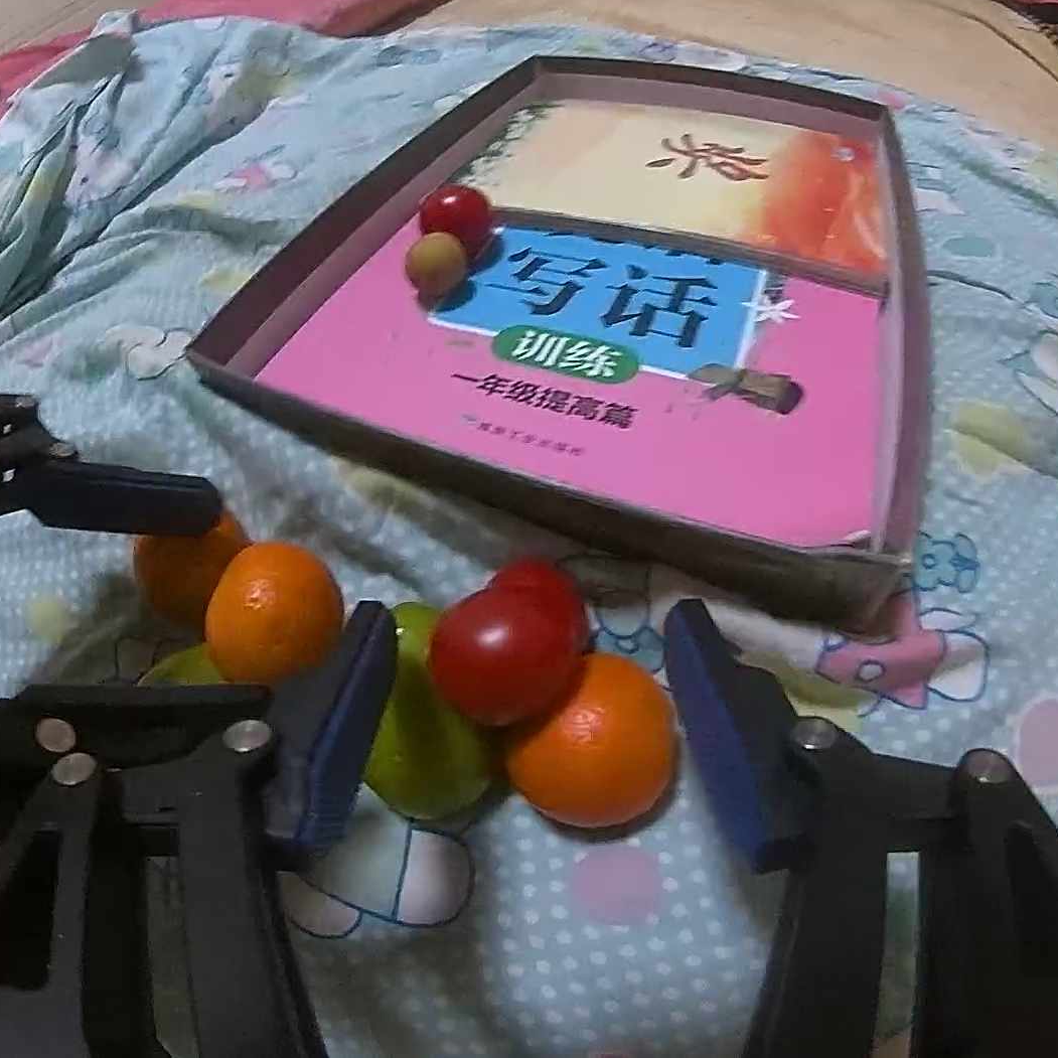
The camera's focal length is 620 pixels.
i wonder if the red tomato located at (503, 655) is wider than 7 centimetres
No

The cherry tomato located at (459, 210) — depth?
Looks like 23.2 centimetres.

